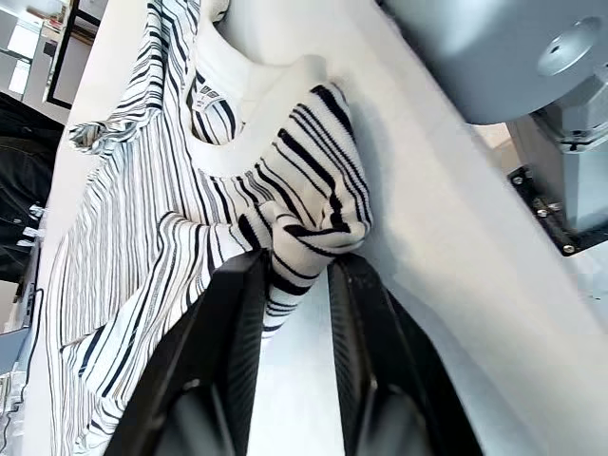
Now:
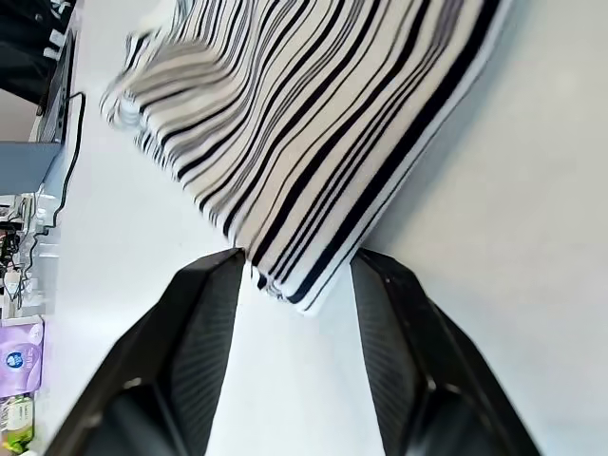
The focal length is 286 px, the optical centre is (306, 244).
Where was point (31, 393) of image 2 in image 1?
out of view
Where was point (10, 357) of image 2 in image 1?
out of view
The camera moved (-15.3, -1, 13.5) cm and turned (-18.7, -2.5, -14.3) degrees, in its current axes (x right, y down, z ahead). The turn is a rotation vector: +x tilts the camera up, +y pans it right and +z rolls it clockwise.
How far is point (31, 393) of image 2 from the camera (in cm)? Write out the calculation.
Match in image 1: out of view, so can't triangulate
Depth ≈ 49.9 cm
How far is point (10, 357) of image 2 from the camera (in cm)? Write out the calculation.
Match in image 1: out of view, so can't triangulate
Depth ≈ 48.3 cm
